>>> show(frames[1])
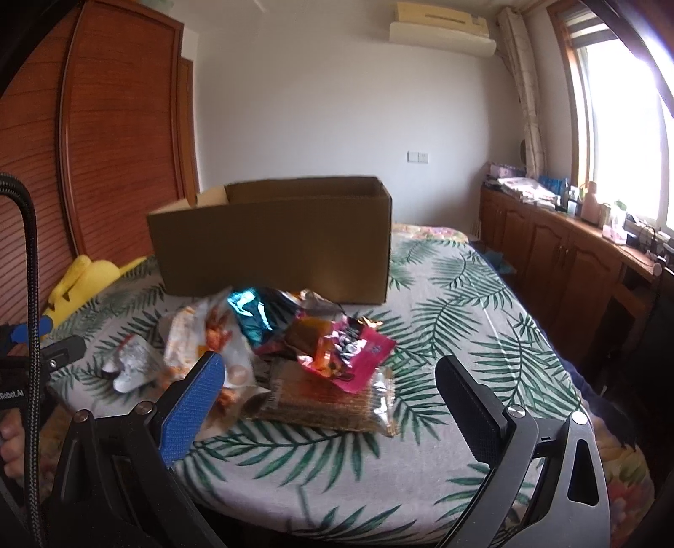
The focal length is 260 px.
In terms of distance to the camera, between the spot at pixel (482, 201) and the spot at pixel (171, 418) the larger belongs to the spot at pixel (482, 201).
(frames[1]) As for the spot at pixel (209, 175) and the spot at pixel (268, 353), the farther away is the spot at pixel (209, 175).
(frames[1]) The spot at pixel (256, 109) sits one hundred seventy-five centimetres from the camera.
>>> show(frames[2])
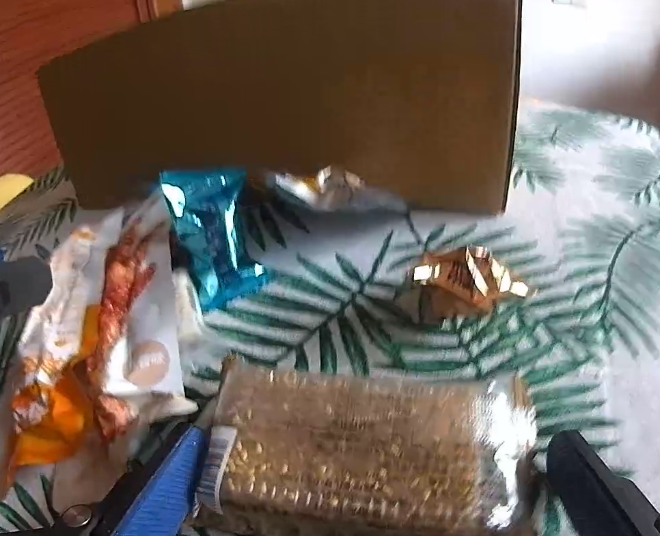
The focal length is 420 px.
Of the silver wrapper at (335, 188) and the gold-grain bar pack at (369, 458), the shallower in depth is the gold-grain bar pack.
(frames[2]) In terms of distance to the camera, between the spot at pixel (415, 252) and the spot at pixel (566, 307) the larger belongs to the spot at pixel (415, 252).
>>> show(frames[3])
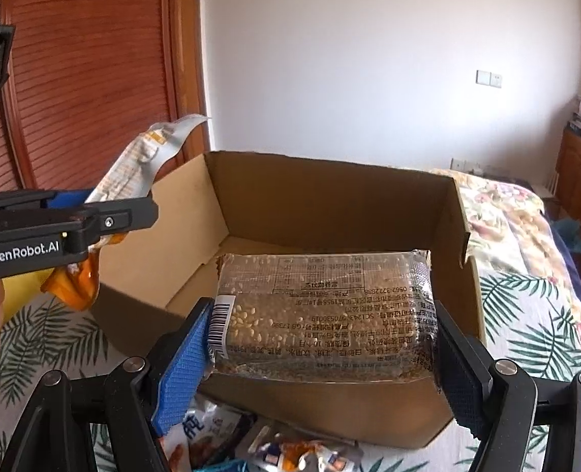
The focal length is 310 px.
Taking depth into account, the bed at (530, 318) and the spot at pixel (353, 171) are twenty-six centimetres apart.
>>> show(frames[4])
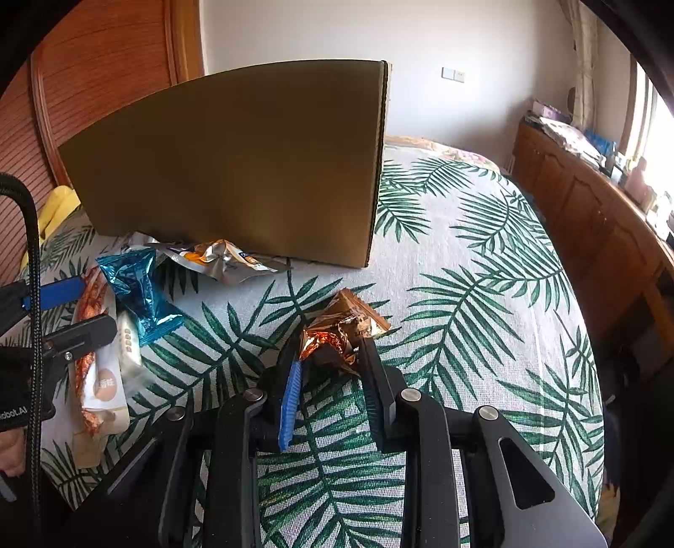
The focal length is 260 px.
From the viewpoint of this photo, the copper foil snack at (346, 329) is twelve centimetres away.
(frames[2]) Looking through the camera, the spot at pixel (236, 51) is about eighteen centimetres away.
